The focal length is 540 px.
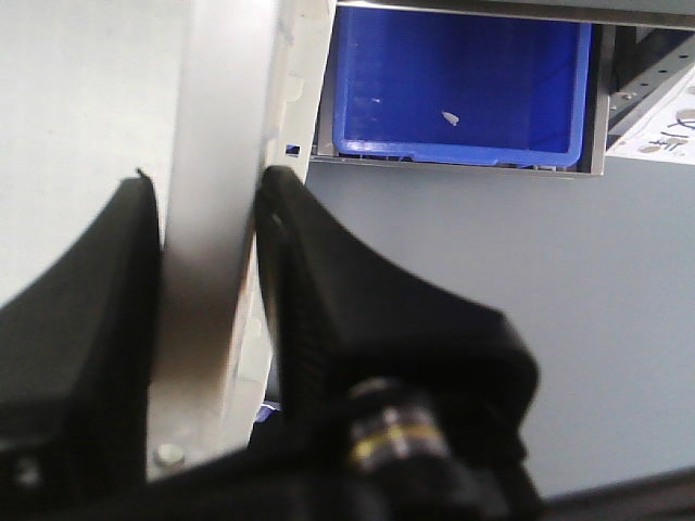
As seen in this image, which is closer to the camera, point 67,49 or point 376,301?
point 376,301

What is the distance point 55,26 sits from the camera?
27.9 cm

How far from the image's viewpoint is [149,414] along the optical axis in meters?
0.10

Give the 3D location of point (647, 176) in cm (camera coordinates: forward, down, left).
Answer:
(107.3, -13.1, -59.7)

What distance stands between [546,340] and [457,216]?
0.32 meters

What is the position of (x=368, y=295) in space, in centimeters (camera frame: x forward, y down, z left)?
(7.1, 0.7, -0.3)

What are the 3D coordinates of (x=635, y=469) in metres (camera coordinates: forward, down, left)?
(1.097, 0.461, -0.586)

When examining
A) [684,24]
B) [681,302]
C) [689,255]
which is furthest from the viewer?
[681,302]

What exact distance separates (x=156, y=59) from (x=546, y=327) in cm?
102.0

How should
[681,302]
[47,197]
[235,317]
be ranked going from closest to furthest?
[235,317] → [47,197] → [681,302]

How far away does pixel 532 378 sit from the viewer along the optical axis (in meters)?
0.06

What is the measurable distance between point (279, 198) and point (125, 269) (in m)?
0.03

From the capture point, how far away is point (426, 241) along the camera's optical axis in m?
1.12

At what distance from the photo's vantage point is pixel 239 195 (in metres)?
0.11

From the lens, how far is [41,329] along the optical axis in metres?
0.07

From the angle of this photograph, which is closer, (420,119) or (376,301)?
(376,301)

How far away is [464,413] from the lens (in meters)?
0.06

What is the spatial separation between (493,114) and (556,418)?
64.1 cm

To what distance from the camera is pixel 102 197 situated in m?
0.29

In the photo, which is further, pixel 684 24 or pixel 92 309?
pixel 684 24

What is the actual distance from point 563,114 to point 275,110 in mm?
745

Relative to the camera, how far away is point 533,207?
3.661ft

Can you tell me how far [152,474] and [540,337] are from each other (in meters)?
1.11
